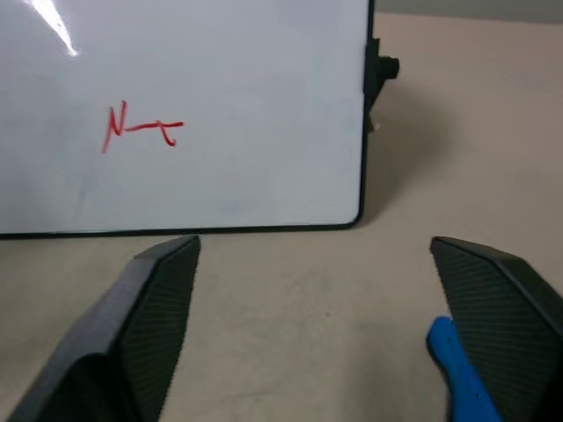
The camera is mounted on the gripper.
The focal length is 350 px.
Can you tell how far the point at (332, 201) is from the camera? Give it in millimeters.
244
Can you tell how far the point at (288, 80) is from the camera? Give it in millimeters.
217
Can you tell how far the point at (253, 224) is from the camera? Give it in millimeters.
247
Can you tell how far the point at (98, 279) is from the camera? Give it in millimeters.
223
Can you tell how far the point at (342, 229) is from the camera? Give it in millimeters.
250
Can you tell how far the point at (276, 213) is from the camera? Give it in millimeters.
245
